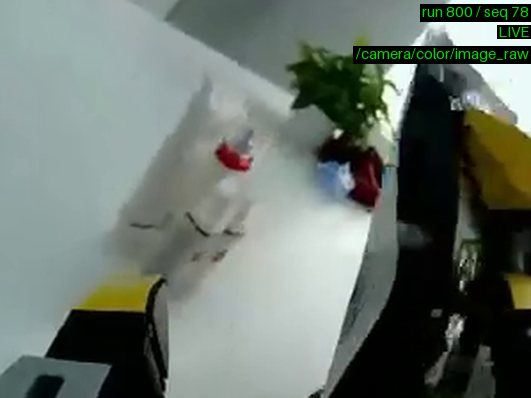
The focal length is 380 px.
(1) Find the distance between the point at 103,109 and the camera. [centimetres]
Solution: 49.4 centimetres
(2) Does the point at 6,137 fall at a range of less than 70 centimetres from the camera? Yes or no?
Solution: yes
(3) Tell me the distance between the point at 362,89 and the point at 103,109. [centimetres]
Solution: 79.5 centimetres
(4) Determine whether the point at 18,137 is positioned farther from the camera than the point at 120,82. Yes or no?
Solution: no
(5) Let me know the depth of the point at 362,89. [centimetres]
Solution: 105.6 centimetres
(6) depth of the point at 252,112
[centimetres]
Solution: 106.1 centimetres
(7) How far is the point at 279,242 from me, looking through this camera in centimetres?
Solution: 57.4 centimetres
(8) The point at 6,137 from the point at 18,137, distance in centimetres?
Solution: 1.7 centimetres
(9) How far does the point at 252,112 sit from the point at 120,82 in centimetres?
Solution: 52.2 centimetres
